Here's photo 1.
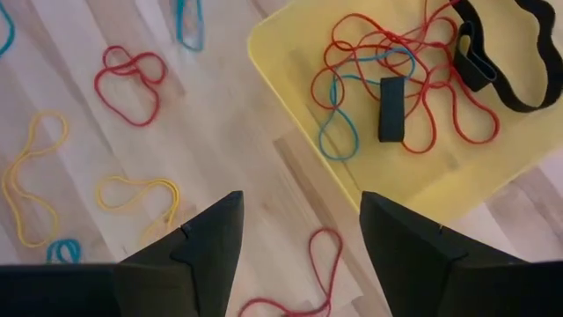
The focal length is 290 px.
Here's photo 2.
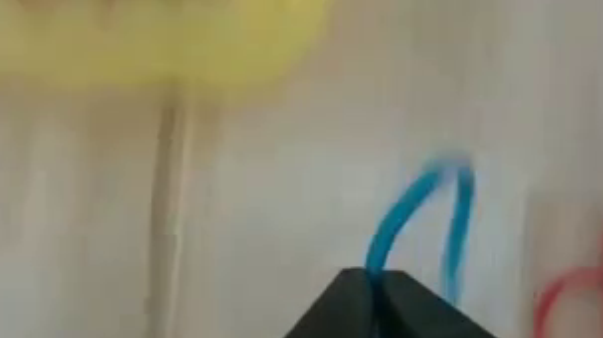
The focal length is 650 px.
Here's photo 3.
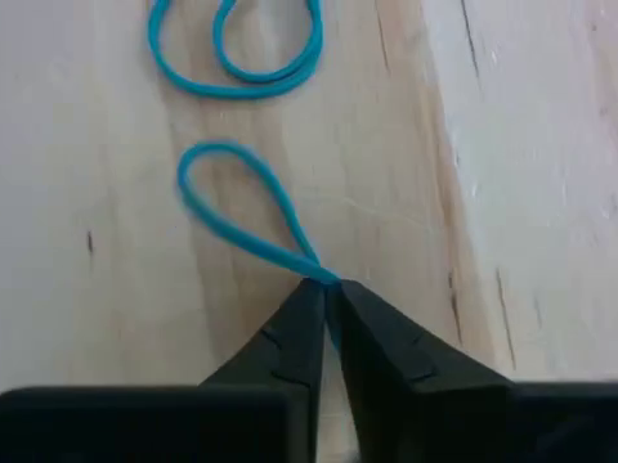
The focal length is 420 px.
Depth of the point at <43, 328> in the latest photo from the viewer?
8.6 cm
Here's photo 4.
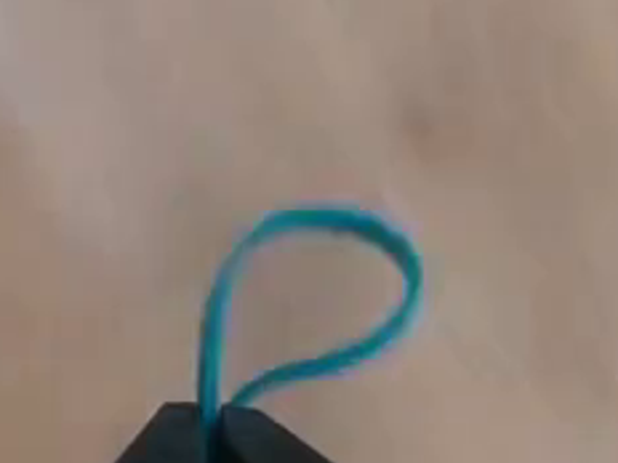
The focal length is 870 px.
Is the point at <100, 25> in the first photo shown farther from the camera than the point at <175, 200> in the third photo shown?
yes
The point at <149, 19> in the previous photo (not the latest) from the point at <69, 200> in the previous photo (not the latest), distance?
4.2 cm
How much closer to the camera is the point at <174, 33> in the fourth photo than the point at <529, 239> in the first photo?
12.1 cm
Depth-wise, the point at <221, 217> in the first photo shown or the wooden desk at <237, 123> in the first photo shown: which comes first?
the point at <221, 217> in the first photo shown
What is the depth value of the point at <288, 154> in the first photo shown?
26.0 cm
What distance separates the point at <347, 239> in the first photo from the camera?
25.3 cm
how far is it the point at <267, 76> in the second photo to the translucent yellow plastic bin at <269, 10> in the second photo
2.0 cm
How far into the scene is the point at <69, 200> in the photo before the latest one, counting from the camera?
8.7 cm
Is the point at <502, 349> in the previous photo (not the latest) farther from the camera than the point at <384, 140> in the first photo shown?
no
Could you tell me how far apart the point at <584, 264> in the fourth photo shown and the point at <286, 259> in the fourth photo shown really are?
4.2 cm
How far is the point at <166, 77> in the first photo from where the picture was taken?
27.1 cm
